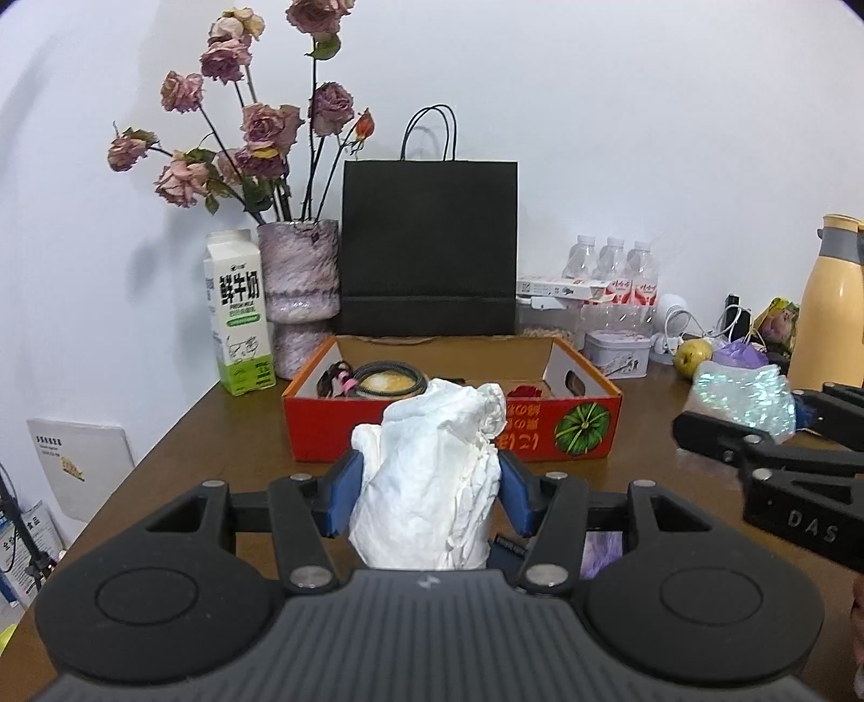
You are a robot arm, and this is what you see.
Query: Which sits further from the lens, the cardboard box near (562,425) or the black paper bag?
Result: the black paper bag
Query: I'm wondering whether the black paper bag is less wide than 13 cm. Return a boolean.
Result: false
